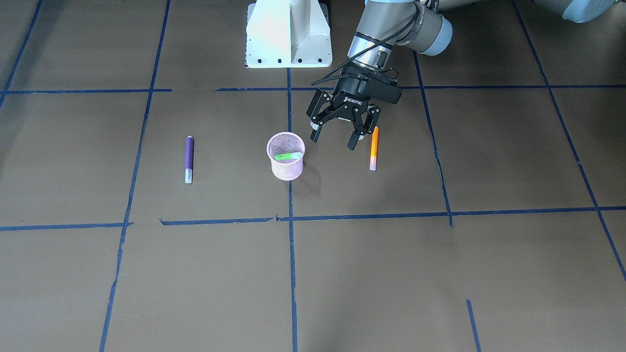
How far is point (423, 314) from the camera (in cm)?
75.6
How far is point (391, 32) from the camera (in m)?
0.59
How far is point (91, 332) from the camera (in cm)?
71.1
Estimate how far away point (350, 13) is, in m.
1.13
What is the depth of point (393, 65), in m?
1.06
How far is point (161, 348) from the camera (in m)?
0.71
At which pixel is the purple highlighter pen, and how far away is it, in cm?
(190, 140), 90.2 cm
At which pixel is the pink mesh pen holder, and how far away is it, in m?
(285, 149), 0.896 m
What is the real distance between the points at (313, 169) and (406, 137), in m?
0.28
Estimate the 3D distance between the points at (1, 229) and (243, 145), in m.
0.59
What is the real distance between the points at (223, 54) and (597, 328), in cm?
119.3
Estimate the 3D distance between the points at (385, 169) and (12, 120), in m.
1.01
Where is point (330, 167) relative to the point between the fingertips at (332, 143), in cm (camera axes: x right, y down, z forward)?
0.4, 4.5, 17.7
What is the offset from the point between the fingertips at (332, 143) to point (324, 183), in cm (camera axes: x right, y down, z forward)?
-1.2, 8.6, 16.4
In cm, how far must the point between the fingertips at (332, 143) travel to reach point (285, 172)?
18.6
